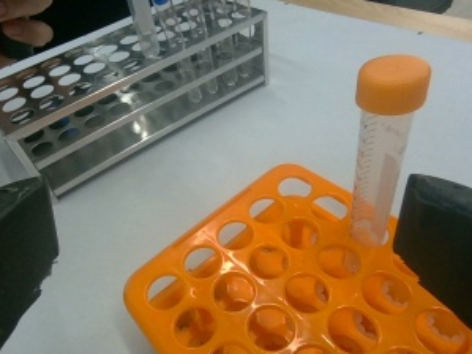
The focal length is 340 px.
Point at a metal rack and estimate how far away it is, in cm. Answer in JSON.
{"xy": [108, 92], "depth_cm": 26.1}
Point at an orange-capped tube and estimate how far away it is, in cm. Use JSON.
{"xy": [393, 76], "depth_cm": 10.5}
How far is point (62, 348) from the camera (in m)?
0.199
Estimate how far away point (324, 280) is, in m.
0.149
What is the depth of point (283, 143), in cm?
29.0
